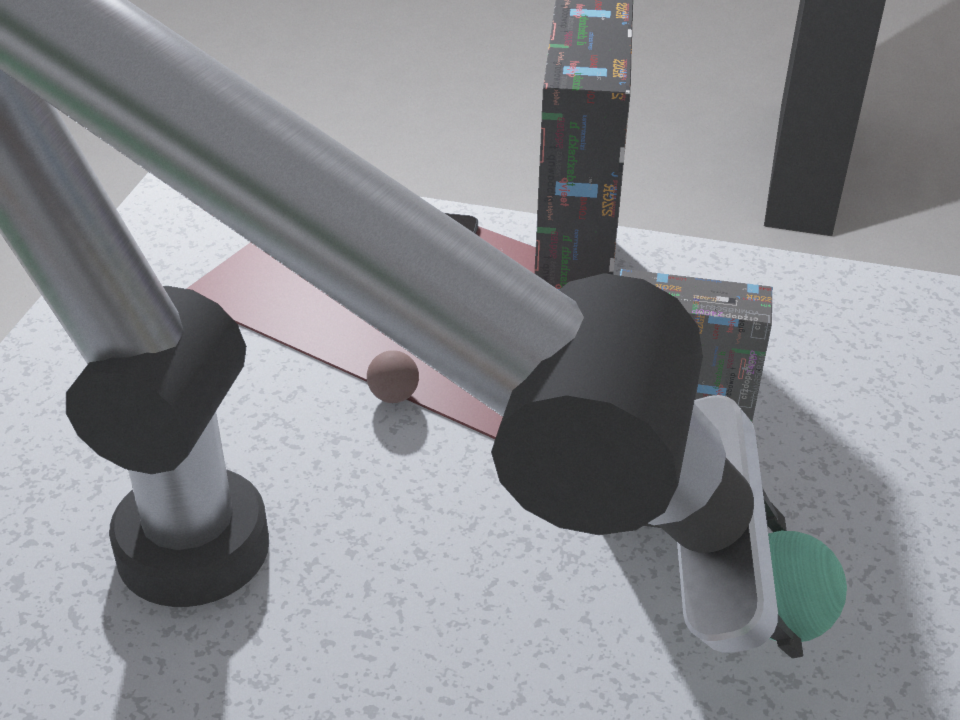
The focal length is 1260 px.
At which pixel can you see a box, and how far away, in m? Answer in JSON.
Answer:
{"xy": [583, 139], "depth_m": 0.881}

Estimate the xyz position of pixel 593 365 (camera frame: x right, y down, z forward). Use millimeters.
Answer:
(45, 2, 501)

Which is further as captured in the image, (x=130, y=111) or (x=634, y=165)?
(x=634, y=165)

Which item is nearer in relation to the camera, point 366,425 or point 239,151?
point 239,151

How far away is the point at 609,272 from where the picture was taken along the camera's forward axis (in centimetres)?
95.1

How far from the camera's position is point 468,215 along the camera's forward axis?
114.0cm

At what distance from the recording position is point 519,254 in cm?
110.8

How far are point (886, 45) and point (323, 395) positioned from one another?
2.49 meters

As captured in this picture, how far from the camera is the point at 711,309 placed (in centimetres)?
74.8

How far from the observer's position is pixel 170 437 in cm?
71.3

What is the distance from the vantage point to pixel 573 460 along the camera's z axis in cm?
50.8

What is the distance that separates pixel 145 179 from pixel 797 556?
2.495 feet

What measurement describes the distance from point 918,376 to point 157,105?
67.3cm

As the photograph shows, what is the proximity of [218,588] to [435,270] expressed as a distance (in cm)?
36.6

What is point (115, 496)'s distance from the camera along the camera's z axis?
88.3 centimetres

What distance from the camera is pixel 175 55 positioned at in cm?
54.7

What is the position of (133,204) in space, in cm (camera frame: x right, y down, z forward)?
(-32.2, -14.4, 116.9)

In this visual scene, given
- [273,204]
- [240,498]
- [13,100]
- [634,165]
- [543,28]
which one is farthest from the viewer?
[543,28]
